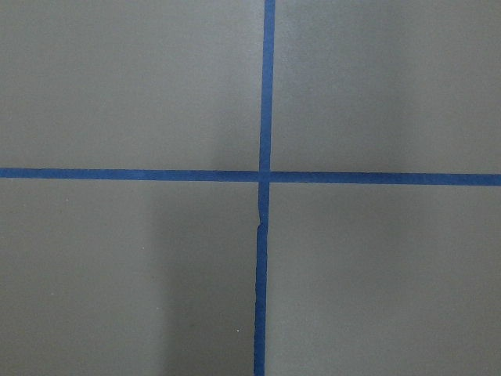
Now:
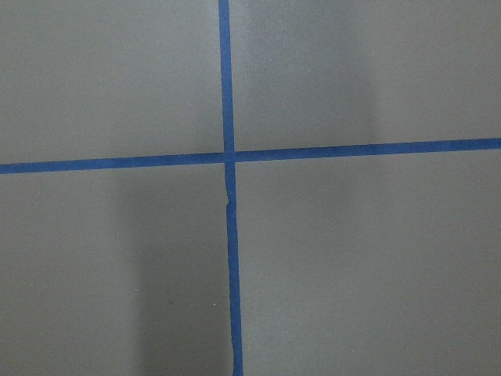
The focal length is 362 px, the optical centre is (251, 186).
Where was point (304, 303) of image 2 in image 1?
[334, 338]
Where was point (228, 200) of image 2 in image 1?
[260, 222]
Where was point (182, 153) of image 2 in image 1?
[215, 169]
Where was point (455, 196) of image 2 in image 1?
out of view
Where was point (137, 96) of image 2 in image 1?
[173, 108]
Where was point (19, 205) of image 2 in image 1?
[47, 211]
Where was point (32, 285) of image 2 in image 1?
[53, 294]
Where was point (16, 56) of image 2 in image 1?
[56, 61]
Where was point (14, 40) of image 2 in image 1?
[55, 44]
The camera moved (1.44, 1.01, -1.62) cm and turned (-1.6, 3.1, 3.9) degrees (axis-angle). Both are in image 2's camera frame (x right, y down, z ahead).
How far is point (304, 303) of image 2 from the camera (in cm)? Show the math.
Match in image 1: (334, 338)
Lens distortion: small
Corrected for the turn = (334, 338) rotated by (1.6, -3.1, -3.9) degrees = (322, 319)
Parallax in x = 322 − 304 = 18 px
Pixels from centre = 322 − 251 = 71 px
Depth = (focal length × move right − pixels from centre × move ahead) / parallax = (362 × 1.44 − 71 × (-1.62)) / 18 = (521.28 − (-115.02)) / 18 = 636.3 / 18 = 35.3 cm
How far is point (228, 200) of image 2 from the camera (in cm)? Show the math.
Match in image 1: (260, 222)
Lens distortion: small
Corrected for the turn = (260, 222) rotated by (1.6, -3.1, -3.9) degrees = (243, 212)
Parallax in x = 243 − 228 = 15 px
Pixels from centre = 243 − 251 = -8 px
Depth = (focal length × move right − pixels from centre × move ahead) / parallax = (362 × 1.44 − (-8) × (-1.62)) / 15 = (521.28 − 12.96) / 15 = 508.32 / 15 = 33.9 cm
